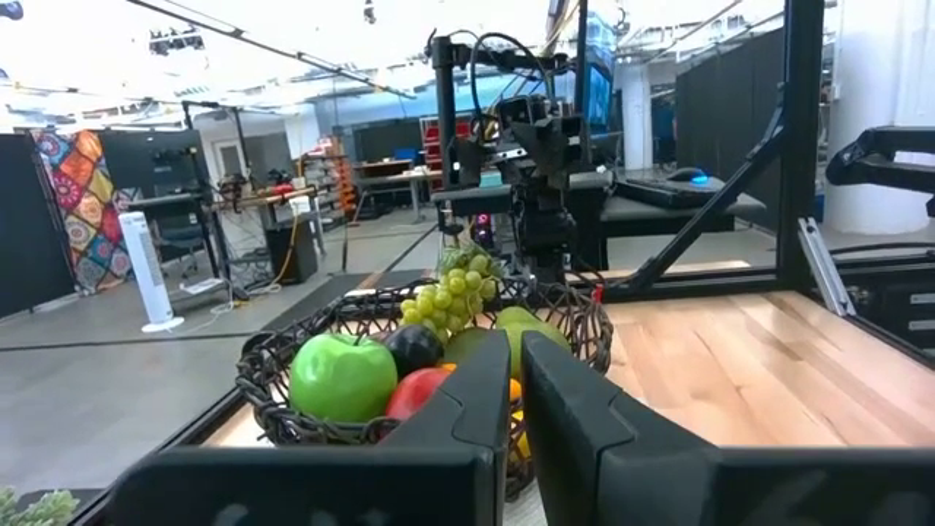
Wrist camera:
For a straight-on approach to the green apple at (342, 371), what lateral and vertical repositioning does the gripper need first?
left: 0.090 metres, then down: 0.104 metres

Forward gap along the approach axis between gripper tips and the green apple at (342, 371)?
approximately 0.154 metres

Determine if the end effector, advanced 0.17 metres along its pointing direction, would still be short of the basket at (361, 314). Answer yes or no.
yes

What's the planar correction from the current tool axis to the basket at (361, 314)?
left: 0.125 metres, then down: 0.158 metres

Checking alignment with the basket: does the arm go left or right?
left

